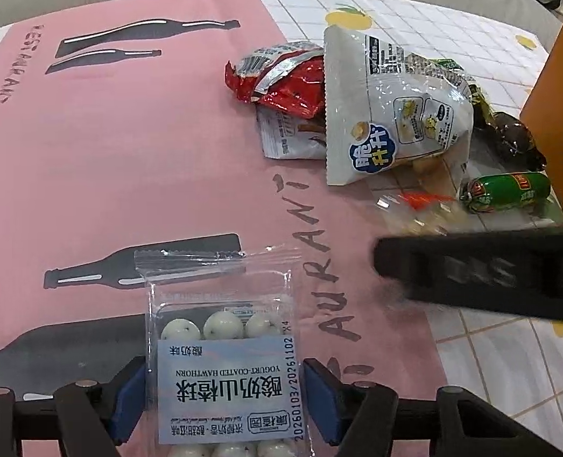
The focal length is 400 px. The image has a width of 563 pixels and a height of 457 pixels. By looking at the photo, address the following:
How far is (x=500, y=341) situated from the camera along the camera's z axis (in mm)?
185

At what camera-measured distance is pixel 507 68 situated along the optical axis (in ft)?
1.32

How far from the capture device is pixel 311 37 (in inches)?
13.97

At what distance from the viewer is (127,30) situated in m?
0.34

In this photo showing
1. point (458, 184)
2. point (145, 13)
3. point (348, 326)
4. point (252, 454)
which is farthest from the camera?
point (145, 13)

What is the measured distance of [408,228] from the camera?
22.0cm

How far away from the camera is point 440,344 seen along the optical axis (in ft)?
0.59

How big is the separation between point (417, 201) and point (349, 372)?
0.372 ft

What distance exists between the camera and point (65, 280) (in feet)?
0.57

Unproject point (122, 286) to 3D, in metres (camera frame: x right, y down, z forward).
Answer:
(-0.075, 0.027, 0.177)

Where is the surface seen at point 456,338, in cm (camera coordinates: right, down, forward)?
(9.0, 5.3, 18.3)

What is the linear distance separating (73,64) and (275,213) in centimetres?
23.6

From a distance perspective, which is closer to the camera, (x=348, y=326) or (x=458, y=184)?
(x=348, y=326)

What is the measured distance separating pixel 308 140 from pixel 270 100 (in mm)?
34

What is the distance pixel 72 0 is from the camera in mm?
405

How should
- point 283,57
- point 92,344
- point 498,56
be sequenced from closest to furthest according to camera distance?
point 92,344, point 283,57, point 498,56

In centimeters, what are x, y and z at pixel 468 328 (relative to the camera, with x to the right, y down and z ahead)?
(9.8, 4.9, 18.7)

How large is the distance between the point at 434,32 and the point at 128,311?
45.5 centimetres

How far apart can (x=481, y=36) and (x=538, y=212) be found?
0.34m

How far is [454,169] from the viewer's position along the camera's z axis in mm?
210

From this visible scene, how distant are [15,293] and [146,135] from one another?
127mm

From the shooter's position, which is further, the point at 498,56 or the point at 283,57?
the point at 498,56

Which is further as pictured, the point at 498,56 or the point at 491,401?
the point at 498,56
